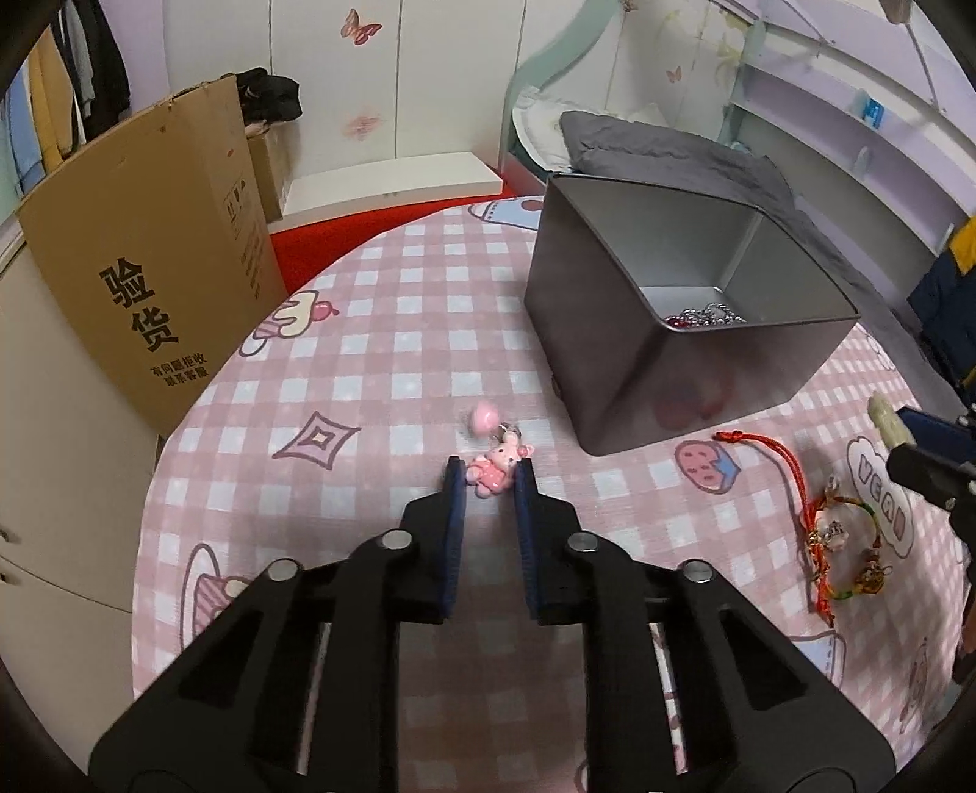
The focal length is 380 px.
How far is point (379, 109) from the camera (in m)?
0.953
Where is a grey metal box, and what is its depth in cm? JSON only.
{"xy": [601, 274], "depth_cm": 10.9}
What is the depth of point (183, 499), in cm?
10.4
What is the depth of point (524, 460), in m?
0.119
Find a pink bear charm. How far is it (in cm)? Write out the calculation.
Pixel: (489, 472)
Edge pixels: (476, 486), (524, 444)
Size in pixels = sqrt((524 - 476)^2 + (486 - 444)^2) = 64 px
Real size ≈ 2.3 cm
Depth = focal length * real size / size in pixels = 380 * 2.3 / 64 = 13.7 cm
